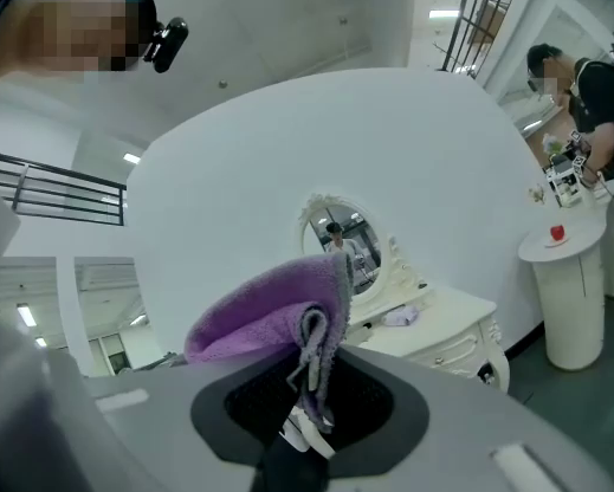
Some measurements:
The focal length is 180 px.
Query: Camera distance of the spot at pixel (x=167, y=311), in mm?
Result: approximately 1529 millimeters
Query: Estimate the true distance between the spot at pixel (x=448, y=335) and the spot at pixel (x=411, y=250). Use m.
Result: approximately 0.531 meters
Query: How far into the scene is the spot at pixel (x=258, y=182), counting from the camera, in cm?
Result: approximately 125.6 centimeters
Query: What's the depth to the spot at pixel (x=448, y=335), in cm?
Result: approximately 49.1 centimeters
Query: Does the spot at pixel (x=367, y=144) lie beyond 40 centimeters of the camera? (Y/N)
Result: Y
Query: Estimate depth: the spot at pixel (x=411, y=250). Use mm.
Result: approximately 924 millimeters
